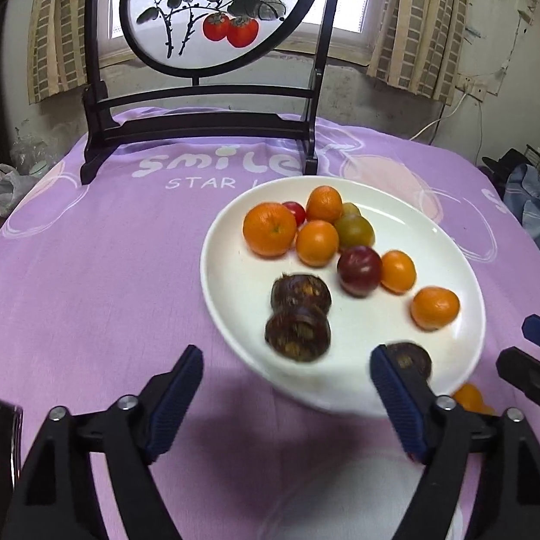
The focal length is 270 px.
With the white plate at (238, 280) in the right hand and the orange at (269, 227) in the left, each pinched across its width, which hand has the smaller gap between its fingers, right arm or left arm?
left arm
Suppose the orange at (269, 227) gets the label 'larger item' and the white plate at (238, 280) gets 'smaller item'. Is that labeling mistaken?
yes
